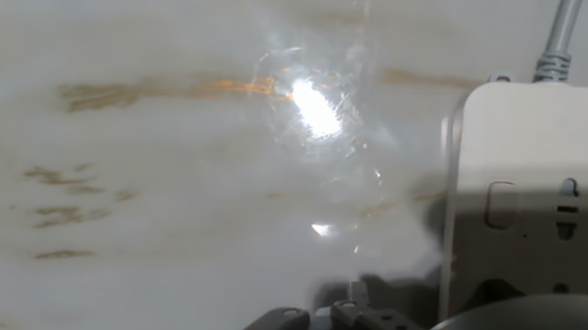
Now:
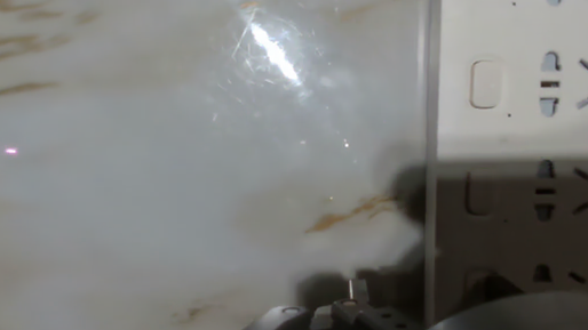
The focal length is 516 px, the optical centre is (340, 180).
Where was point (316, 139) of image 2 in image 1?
hidden
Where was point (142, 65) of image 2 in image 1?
[172, 242]
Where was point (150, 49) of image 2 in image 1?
[181, 228]
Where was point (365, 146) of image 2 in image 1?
out of view
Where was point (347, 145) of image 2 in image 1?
out of view
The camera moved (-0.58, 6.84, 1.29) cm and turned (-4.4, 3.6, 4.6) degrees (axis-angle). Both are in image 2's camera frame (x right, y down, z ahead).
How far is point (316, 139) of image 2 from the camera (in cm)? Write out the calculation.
Match in image 1: hidden, so can't triangulate
Estimated depth ≈ 23.3 cm
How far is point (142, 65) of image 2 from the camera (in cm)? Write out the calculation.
Match in image 1: (172, 242)
Lens distortion: small
Without the rotation = (172, 242) rotated by (4.4, -3.6, -4.6) degrees = (141, 218)
Disparity in y = 218 - 65 = 153 px
Pixels from centre = 218 - 180 = 38 px
Depth = (focal length · move down - pixels from centre · move ahead) / disparity = (516 · 6.84 - 38 · 1.29) / 153 = (3529.44 - 49.02) / 153 = 3480.42 / 153 = 22.7 cm
